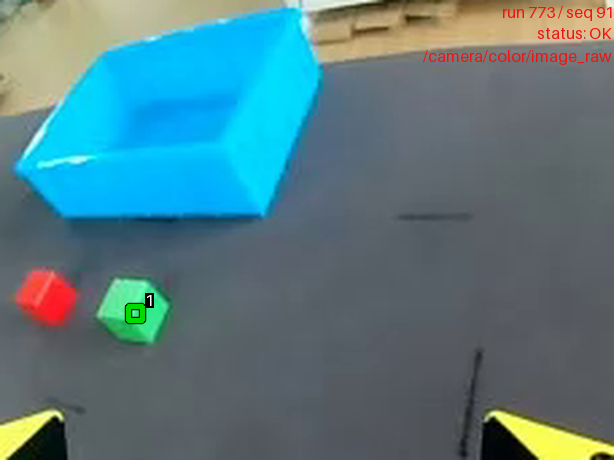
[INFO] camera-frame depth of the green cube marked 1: 0.351 metres
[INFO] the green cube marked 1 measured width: 0.045 metres
